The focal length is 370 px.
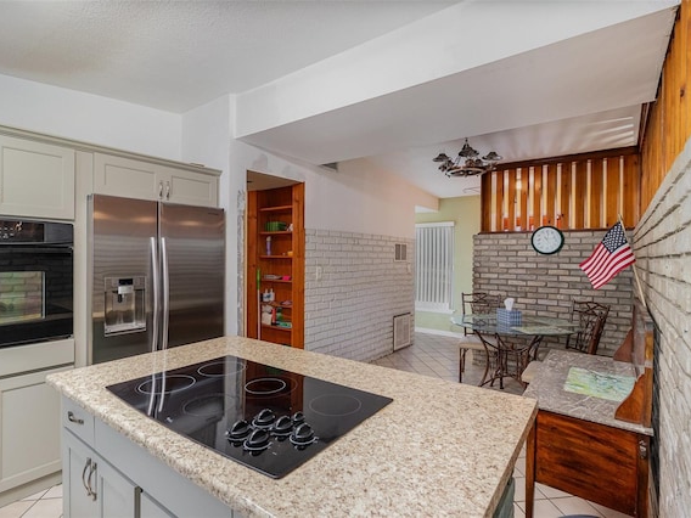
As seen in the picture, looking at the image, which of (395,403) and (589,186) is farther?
(589,186)

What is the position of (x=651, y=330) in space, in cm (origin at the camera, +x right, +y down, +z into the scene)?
(141, 33, 172)

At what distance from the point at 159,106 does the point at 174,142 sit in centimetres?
33

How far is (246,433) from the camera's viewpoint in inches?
40.8

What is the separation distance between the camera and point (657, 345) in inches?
70.7

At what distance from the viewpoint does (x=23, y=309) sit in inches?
85.5

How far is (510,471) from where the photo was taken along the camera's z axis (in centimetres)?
94

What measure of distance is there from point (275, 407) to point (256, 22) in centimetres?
204

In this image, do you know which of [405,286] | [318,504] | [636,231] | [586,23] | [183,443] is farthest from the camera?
[405,286]

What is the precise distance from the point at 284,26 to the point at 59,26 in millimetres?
1288

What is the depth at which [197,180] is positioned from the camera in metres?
2.97

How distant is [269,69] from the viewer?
2.62 metres

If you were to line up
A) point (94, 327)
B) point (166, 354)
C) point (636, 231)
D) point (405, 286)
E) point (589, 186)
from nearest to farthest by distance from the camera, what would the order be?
1. point (166, 354)
2. point (94, 327)
3. point (636, 231)
4. point (589, 186)
5. point (405, 286)

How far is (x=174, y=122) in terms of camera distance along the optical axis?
3486 millimetres

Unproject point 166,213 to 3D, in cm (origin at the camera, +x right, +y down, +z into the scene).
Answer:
(-129, -33, 266)

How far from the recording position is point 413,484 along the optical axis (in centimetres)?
82

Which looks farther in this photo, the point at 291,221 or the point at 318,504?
the point at 291,221

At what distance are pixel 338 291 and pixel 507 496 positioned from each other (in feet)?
11.0

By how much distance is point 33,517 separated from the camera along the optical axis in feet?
6.69

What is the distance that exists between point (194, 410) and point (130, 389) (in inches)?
14.0

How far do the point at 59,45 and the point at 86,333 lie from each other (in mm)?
1815

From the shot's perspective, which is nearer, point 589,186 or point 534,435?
point 534,435

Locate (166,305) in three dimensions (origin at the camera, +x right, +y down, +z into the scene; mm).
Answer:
(-1286, 336, 2647)
